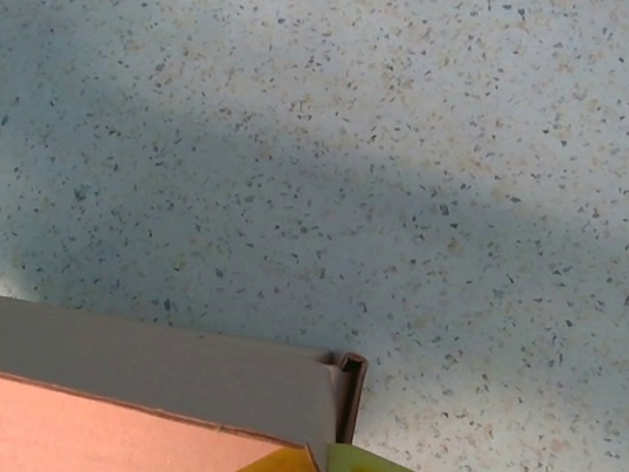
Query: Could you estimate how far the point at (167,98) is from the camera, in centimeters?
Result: ~26.2cm
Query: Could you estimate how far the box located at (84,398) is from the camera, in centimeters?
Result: ~9.7cm
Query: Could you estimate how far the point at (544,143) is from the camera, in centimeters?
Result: ~22.2cm
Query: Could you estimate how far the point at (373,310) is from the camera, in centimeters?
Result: ~21.4cm
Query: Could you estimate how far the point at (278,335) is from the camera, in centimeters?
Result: ~21.8cm
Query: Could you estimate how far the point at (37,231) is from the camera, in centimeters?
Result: ~25.4cm
